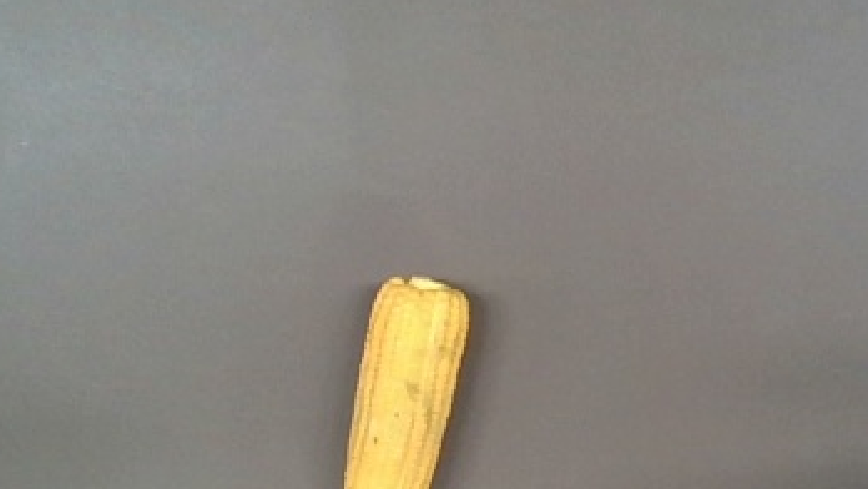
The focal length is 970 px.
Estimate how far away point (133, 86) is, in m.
0.52
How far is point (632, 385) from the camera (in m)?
0.54
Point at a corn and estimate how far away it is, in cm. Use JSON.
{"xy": [415, 348], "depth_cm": 49.4}
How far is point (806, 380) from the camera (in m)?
0.54
